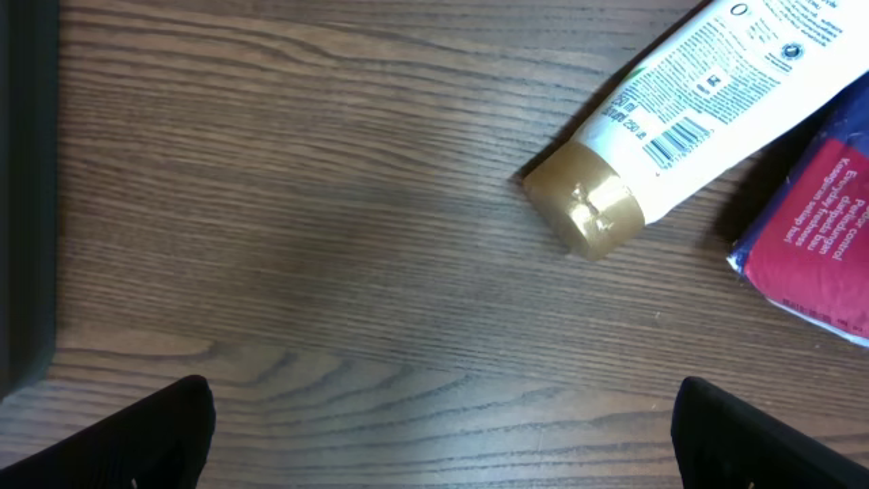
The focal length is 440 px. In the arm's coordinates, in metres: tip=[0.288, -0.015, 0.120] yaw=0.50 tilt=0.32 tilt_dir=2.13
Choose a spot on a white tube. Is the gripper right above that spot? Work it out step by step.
White tube: at (762, 59)
Where the gripper would land: (439, 278)
Error right in the picture ≈ 0.125 m
Error up in the picture ≈ 0.097 m
Picture right, in the arm's axes = (cos(yaw), sin(yaw)) = (cos(0.50), sin(0.50)) = (0.878, 0.479)
Picture up, in the arm's axes = (-sin(yaw), cos(yaw)) = (-0.479, 0.878)
Move = error right × picture right + error up × picture up = 0.125 × (0.878, 0.479) + 0.097 × (-0.479, 0.878) = (0.063, 0.145) m
Goal = tip + move = (0.288, -0.015) + (0.063, 0.145) = (0.351, 0.130) m
Distance to move = √(0.063² + 0.145²) = 0.158 m
Lined up (within 0.02 m)? 0.158 ≥ 0.02, so no
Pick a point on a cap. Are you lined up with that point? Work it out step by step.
Cap: at (584, 198)
Where the gripper would land: (439, 278)
Error right in the picture ≈ 0.055 m
Error up in the picture ≈ 0.043 m
Picture right, in the arm's axes = (cos(yaw), sin(yaw)) = (cos(0.50), sin(0.50)) = (0.878, 0.479)
Picture up, in the arm's axes = (-sin(yaw), cos(yaw)) = (-0.479, 0.878)
Move = error right × picture right + error up × picture up = 0.055 × (0.878, 0.479) + 0.043 × (-0.479, 0.878) = (0.028, 0.064) m
Goal = tip + move = (0.288, -0.015) + (0.028, 0.064) = (0.316, 0.049) m
Distance to move = √(0.028² + 0.064²) = 0.070 m
Lined up (within 0.02 m)? 0.070 ≥ 0.02, so no
